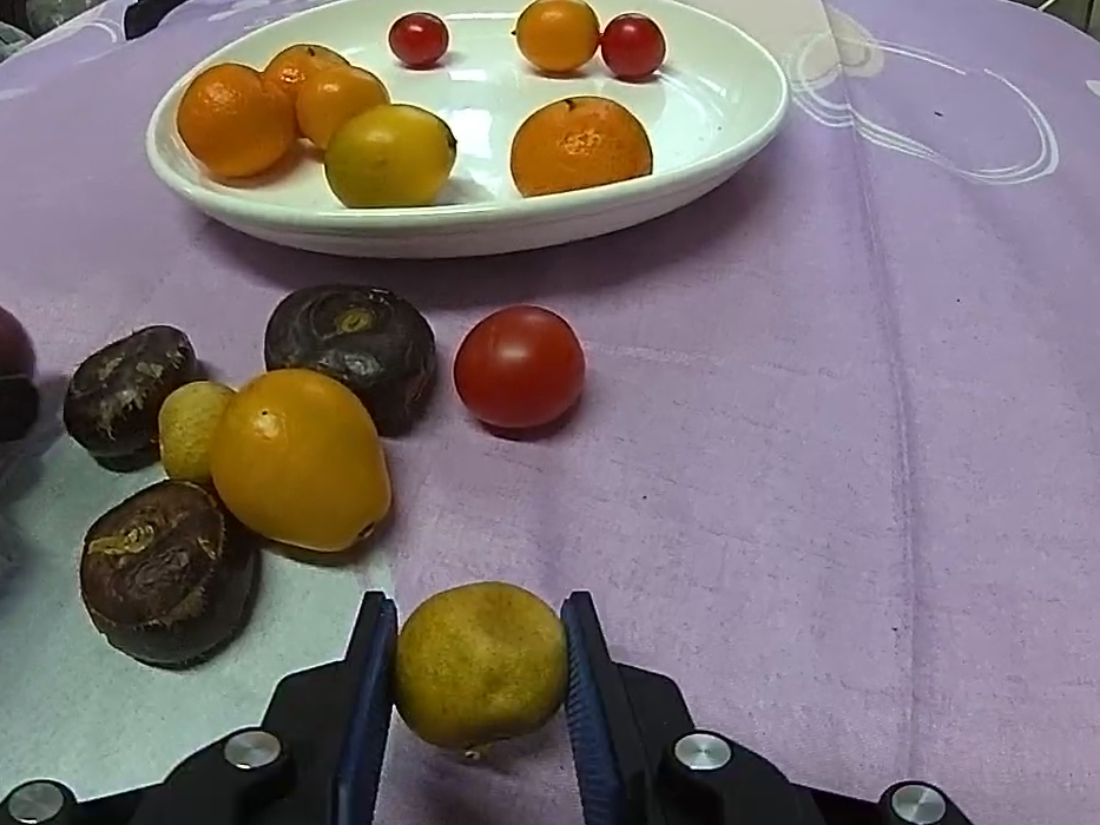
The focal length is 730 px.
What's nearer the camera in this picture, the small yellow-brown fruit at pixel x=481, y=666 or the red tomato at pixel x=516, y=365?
The small yellow-brown fruit
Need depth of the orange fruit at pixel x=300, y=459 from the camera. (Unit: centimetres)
14.0 centimetres
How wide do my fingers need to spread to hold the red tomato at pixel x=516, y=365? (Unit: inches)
1.2 inches
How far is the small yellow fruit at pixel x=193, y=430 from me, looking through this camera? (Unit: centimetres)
16.1 centimetres
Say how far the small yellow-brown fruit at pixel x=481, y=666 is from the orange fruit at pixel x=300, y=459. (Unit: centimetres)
6.0 centimetres
